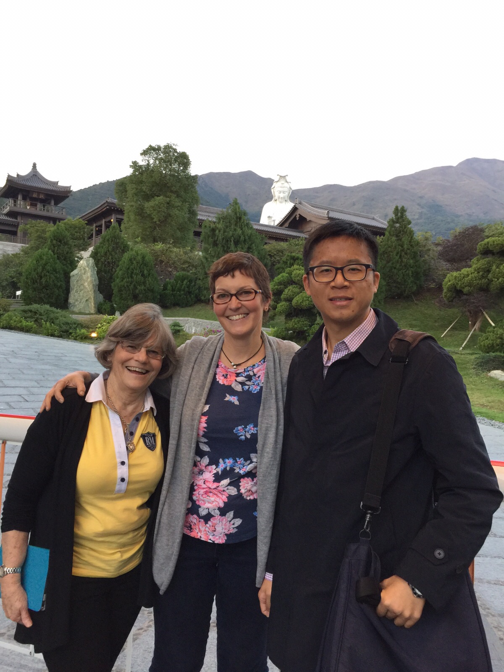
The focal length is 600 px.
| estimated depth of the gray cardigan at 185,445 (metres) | 1.41 |
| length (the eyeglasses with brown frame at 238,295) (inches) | 5 |
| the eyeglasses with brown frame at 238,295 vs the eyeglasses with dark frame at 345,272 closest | eyeglasses with dark frame |
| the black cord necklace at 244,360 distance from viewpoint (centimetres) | 153 |
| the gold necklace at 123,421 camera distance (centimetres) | 142 |
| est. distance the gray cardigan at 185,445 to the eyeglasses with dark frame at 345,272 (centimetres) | 55 |
